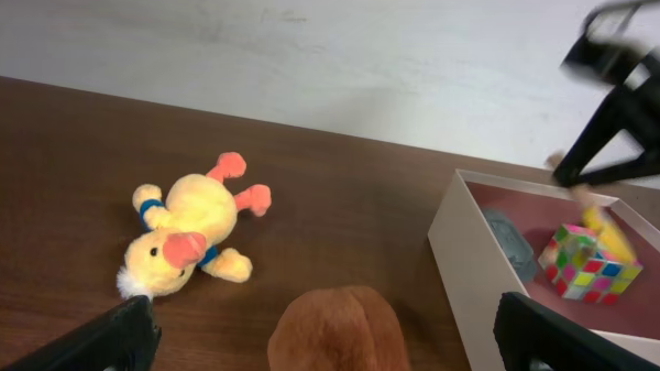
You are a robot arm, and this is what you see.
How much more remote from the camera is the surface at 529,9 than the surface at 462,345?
The surface at 529,9 is farther by 237mm.
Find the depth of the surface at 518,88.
596mm or so.
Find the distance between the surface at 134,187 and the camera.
I'd estimate 390mm.
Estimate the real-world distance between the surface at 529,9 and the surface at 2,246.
I'd say 696mm.
